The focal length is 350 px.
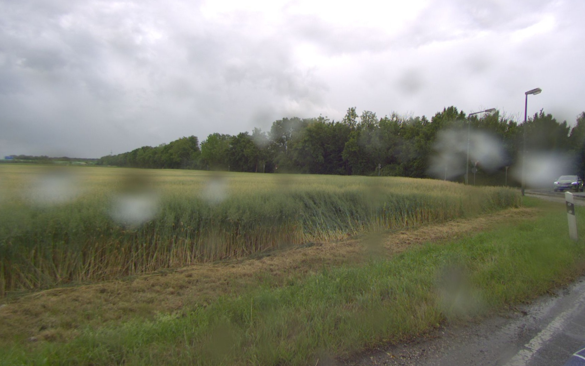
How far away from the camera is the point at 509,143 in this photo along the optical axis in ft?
156

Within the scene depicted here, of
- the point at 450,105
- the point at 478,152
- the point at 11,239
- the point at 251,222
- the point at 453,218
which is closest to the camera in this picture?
the point at 11,239

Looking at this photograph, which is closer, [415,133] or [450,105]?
[450,105]

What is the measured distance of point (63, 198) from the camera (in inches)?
275

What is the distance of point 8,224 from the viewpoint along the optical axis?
189 inches

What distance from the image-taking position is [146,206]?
6911mm

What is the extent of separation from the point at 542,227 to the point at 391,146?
2528 inches

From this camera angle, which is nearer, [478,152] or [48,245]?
[48,245]

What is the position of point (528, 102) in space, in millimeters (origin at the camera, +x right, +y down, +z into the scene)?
(13957, -4564, 20455)

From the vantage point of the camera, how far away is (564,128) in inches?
1829

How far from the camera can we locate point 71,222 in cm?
534

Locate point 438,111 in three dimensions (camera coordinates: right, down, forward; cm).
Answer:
(2551, -1192, 6085)

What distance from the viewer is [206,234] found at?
258 inches

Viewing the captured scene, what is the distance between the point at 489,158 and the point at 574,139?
1072cm

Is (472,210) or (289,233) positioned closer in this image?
(289,233)

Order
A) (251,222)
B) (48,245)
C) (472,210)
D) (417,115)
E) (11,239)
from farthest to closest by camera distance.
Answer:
1. (417,115)
2. (472,210)
3. (251,222)
4. (48,245)
5. (11,239)

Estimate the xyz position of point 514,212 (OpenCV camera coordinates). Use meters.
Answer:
(8.32, 1.05, 13.03)

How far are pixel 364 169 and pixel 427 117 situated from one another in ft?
49.6

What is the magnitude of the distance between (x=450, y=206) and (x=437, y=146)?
4559cm

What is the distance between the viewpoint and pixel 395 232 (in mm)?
9490

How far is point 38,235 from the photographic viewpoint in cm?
517

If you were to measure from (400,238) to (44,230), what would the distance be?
23.2 feet

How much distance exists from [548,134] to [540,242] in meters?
50.7
